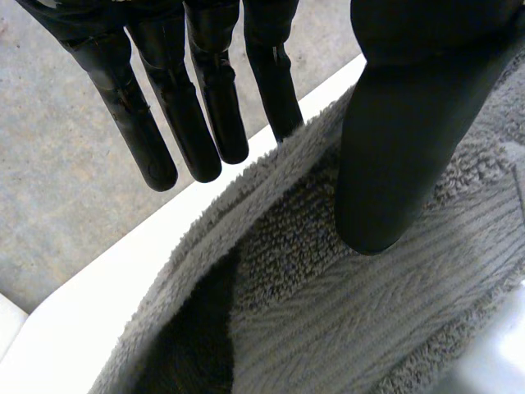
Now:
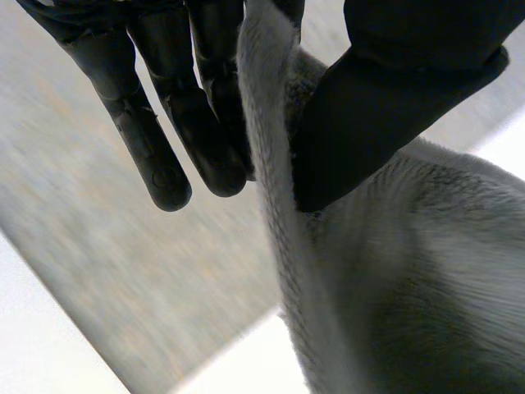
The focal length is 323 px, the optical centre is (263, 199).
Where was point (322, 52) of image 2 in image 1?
out of view
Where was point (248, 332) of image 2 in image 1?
[130, 231]
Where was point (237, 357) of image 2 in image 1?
[116, 251]
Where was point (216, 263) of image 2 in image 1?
[91, 162]
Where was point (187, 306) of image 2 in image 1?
[61, 207]
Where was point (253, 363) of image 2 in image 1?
[128, 252]
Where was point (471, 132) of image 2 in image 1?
[350, 42]
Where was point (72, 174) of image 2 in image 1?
out of view
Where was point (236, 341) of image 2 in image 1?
[119, 239]
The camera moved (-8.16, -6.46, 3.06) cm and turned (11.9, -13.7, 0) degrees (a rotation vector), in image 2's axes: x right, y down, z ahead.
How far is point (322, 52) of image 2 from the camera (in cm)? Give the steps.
Same point in image 1: out of view, so can't triangulate
Depth by eye ~ 69.2 cm
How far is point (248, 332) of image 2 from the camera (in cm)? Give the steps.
Same point in image 1: (130, 231)
Lens distortion: small
With the camera's turn undone = (130, 231) rotated by (-11.9, 13.7, 0) degrees = (210, 297)
Disparity in x = 210 - 248 = -38 px
Pixels from centre = 210 - 263 = -53 px
Depth = (focal length * move right - pixels from centre * move ahead) / disparity = (323 * (-8.16) - (-53) * 3.06) / (-38) = (-2635.68 - (-162.18)) / (-38) = -2473.5 / (-38) = 65.1 cm
